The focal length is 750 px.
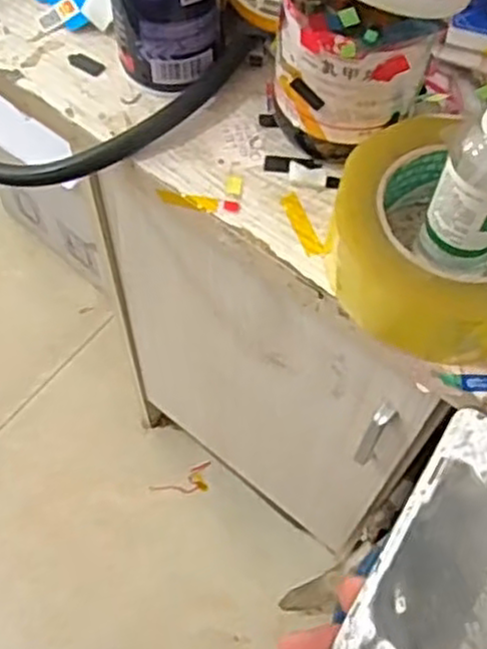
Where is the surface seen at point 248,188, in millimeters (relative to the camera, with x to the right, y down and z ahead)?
(3, -76, 413)

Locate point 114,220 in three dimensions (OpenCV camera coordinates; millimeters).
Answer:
(-114, -93, 660)

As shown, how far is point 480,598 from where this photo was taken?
0.239m

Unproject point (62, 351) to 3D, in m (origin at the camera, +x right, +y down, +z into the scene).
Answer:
(-0.280, 0.040, 1.172)

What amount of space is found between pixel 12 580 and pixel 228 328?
563mm

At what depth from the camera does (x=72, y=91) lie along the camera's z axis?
0.445 metres

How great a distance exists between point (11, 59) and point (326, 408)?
14.40 inches

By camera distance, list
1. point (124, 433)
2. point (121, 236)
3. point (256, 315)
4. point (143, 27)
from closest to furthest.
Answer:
point (143, 27) → point (256, 315) → point (121, 236) → point (124, 433)

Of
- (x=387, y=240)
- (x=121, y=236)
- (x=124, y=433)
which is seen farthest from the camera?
(x=124, y=433)

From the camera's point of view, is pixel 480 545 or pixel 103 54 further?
pixel 103 54

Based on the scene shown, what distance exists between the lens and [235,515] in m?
1.045

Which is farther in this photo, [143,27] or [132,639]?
[132,639]

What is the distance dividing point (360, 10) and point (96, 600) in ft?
2.813

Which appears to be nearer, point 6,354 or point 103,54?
point 103,54

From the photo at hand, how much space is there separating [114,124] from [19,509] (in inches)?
29.85

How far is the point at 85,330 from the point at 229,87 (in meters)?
0.797

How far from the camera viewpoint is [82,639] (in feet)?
3.155

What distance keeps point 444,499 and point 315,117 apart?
20.8 cm

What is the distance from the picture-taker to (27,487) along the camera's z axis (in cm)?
106.7

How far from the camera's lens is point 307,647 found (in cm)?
28.9

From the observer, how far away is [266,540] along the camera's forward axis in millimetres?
1025

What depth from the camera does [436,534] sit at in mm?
264

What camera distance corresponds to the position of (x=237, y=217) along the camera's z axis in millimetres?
404
